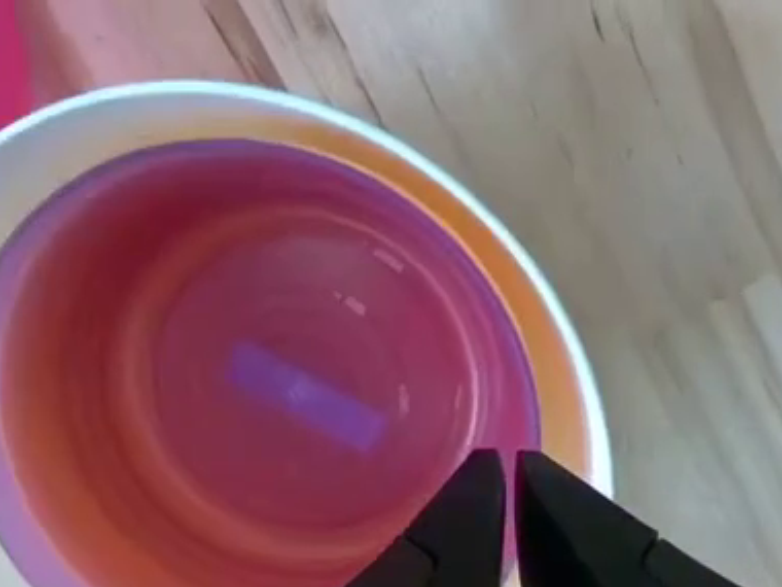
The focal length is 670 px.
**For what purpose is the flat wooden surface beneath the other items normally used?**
Supporting objects

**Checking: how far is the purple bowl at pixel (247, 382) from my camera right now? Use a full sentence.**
From where the picture was taken, the purple bowl at pixel (247, 382) is about 17.4 centimeters away.

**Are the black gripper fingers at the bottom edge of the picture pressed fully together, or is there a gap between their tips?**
There is a narrow gap between the tips of the gripper fingers.

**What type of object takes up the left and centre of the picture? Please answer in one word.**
Bowl

